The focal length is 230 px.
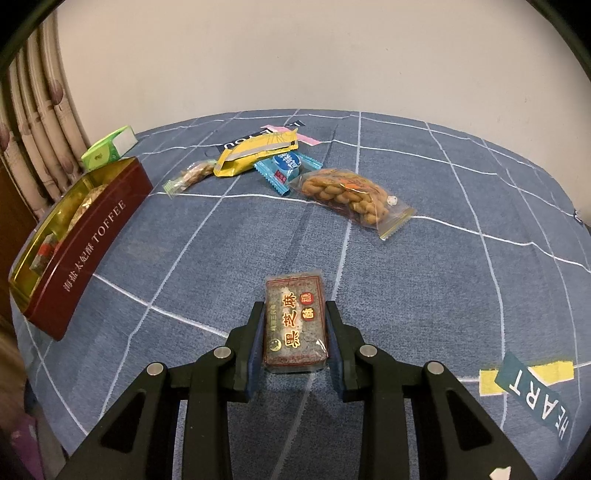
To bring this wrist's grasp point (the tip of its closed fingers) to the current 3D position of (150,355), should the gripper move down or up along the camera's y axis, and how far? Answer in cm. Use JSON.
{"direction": "down", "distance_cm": 3.2}

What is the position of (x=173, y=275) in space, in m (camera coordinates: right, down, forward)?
(-0.093, 0.019, 0.158)

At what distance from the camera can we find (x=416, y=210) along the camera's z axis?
178mm

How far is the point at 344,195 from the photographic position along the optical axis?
172 millimetres

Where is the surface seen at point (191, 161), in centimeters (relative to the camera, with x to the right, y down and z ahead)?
(-14.8, -12.9, 28.6)

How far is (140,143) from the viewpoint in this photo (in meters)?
0.421

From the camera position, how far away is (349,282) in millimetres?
141

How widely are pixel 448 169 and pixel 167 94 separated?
0.634m

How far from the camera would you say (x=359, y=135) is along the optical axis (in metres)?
0.283

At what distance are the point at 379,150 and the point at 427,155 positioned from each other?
2.70 inches

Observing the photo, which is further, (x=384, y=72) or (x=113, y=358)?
(x=384, y=72)

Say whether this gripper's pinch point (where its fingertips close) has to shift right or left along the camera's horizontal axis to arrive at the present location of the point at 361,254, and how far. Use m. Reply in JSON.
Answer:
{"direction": "right", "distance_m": 0.046}

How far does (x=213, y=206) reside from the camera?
20.8cm

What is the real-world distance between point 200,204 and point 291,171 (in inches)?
3.80

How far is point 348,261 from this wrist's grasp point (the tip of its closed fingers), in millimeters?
51

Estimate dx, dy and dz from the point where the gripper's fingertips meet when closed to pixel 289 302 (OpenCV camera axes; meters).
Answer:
(-0.004, -0.010, -0.015)

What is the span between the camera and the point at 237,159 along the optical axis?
23.3cm

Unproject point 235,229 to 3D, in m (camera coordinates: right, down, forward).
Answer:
(-0.049, -0.018, 0.183)

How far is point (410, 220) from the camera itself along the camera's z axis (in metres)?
0.171

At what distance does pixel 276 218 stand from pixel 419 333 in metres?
0.138

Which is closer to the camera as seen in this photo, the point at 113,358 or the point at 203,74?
the point at 113,358

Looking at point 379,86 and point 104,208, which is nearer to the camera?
point 104,208

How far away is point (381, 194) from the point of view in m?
0.172

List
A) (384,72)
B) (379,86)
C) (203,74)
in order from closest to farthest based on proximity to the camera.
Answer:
(384,72) < (379,86) < (203,74)

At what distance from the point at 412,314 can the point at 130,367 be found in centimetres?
18.9

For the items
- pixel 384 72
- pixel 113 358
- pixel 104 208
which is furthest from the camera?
pixel 384 72
